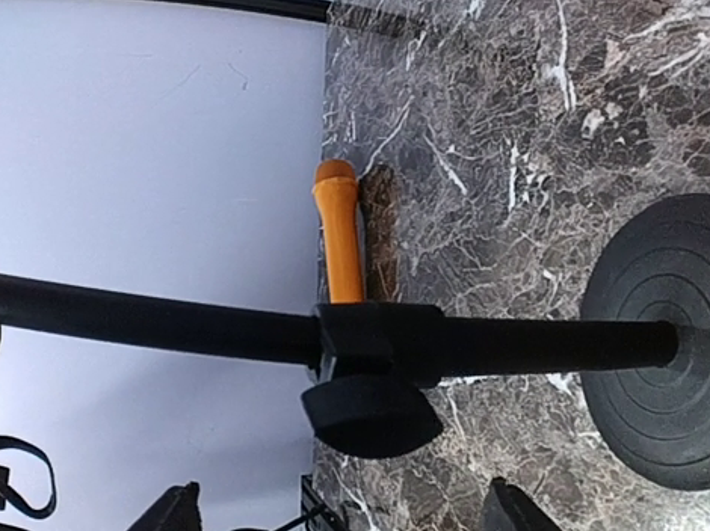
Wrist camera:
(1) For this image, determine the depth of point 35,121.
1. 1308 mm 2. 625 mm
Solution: 2
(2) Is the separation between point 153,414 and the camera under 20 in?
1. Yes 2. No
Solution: 2
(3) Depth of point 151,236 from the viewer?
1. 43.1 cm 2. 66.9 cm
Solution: 2
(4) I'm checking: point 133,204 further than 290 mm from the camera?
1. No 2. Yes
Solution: 2
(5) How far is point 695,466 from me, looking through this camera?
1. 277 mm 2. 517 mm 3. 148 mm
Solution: 3
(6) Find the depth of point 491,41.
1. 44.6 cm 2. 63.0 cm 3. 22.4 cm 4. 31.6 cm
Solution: 4
